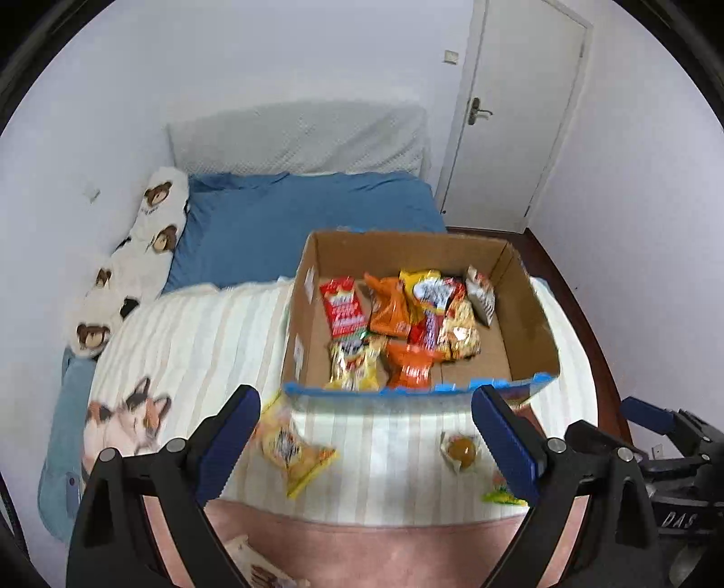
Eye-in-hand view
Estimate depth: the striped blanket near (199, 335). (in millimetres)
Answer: 347 millimetres
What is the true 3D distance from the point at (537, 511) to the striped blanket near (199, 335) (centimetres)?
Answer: 41.6 centimetres
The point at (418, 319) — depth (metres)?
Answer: 0.396 metres
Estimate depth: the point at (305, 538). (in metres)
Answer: 0.227 metres
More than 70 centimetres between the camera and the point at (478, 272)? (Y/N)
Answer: N
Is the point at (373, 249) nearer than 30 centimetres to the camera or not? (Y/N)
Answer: N
